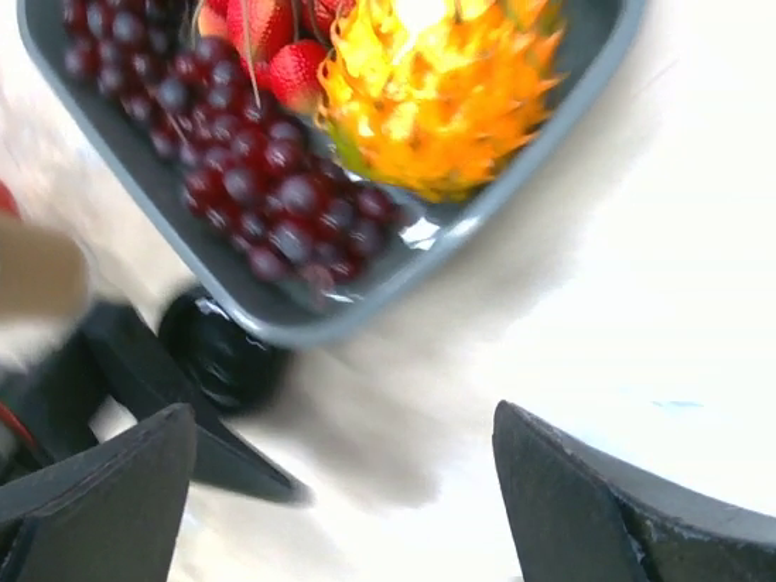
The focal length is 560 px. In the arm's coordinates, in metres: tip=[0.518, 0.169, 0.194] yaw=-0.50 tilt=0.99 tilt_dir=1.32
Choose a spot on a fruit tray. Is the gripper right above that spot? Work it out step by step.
Fruit tray: pixel (281, 314)
Going straight down, the gripper lands at: (457, 399)
Gap right in the image ≈ -0.089 m
Gap up in the image ≈ 0.047 m
Image right, in the arm's axes = (cos(yaw), sin(yaw)) = (cos(-0.50), sin(-0.50)) = (0.878, -0.479)
Image up, in the arm's axes = (-sin(yaw), cos(yaw)) = (0.479, 0.878)
Move = gap right · image right + gap up · image up = -0.089 · (0.878, -0.479) + 0.047 · (0.479, 0.878) = (-0.056, 0.084) m
Goal = tip + move = (0.518, 0.169) + (-0.056, 0.084) = (0.462, 0.253) m
Distance to move = √((-0.056)² + 0.084²) = 0.101 m
Lined up (within 0.02 m)? 0.101 ≥ 0.02, so no
